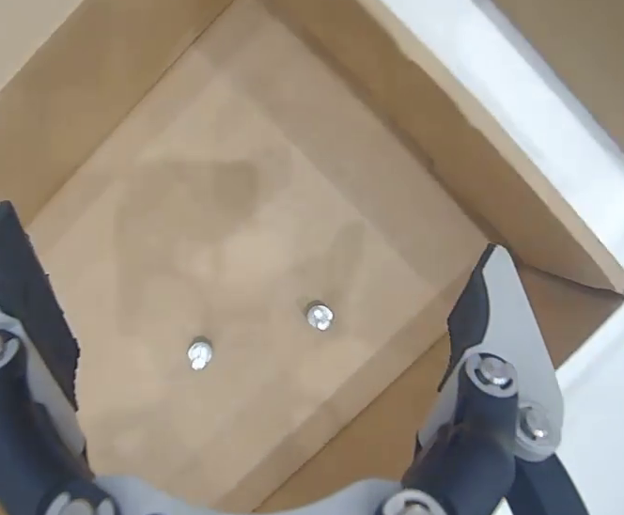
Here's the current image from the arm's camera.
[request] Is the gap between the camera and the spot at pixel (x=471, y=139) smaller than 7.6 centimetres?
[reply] No
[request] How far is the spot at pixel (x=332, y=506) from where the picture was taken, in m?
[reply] 0.066 metres
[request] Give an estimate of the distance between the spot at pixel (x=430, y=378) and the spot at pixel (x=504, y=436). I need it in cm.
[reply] 17.1 centimetres
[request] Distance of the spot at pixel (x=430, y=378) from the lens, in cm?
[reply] 24.4 centimetres
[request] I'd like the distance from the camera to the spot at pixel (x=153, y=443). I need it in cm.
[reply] 24.7 centimetres
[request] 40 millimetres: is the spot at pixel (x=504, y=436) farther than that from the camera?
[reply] Yes
